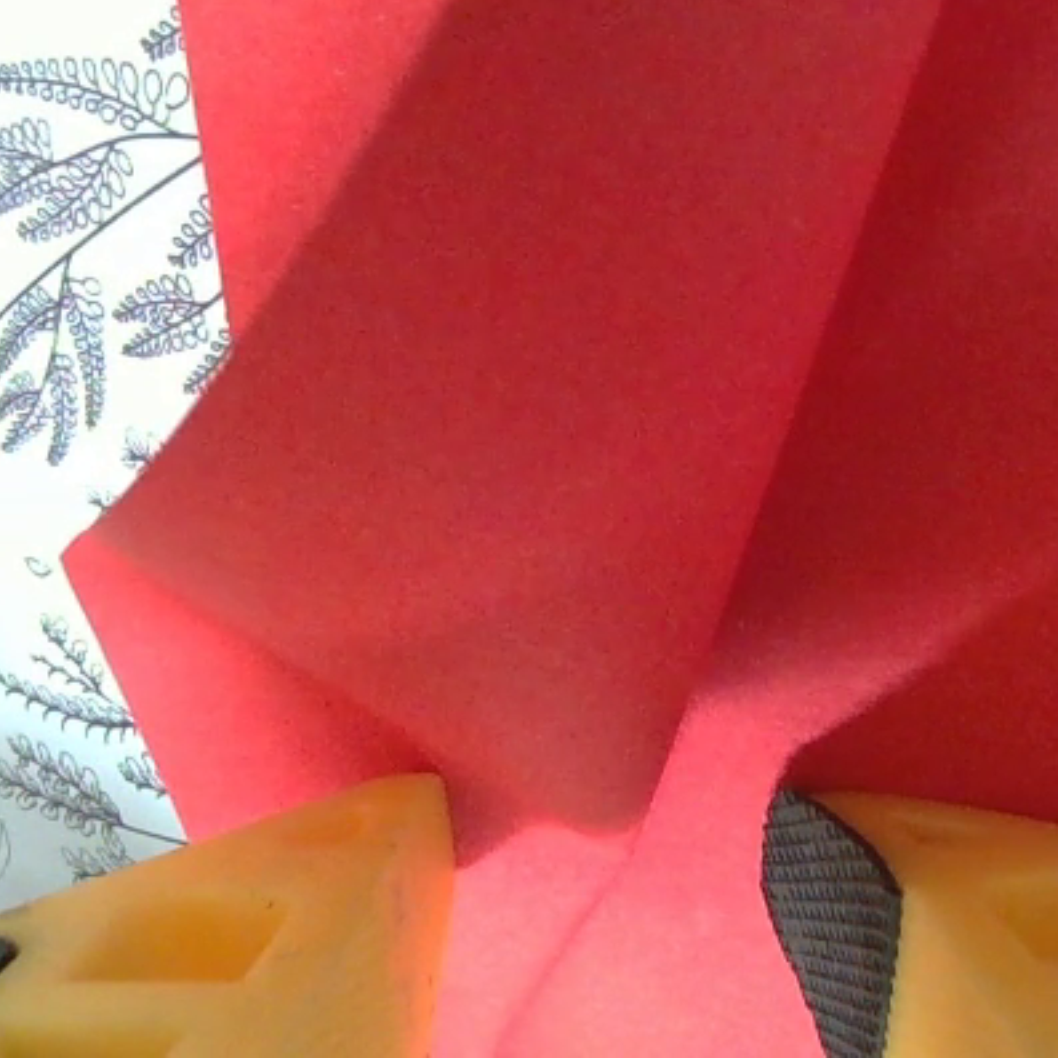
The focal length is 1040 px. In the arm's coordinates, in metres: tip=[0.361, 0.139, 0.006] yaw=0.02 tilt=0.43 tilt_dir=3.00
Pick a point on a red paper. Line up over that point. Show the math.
Red paper: pixel (851, 251)
Where the gripper would land: (650, 804)
Gap right in the picture ≈ 0.015 m
Gap up in the picture ≈ 0.052 m
Picture right, in the arm's axes = (cos(yaw), sin(yaw)) = (cos(0.02), sin(0.02)) = (1.000, 0.020)
Picture up, in the arm's axes = (-sin(yaw), cos(yaw)) = (-0.020, 1.000)
Move = gap right × picture right + gap up × picture up = 0.015 × (1.000, 0.020) + 0.052 × (-0.020, 1.000) = (0.014, 0.052) m
Goal = tip + move = (0.361, 0.139) + (0.014, 0.052) = (0.375, 0.191) m
Distance to move = √(0.014² + 0.052²) = 0.054 m
Already lined up (within 0.02 m)? 0.054 ≥ 0.02, so no
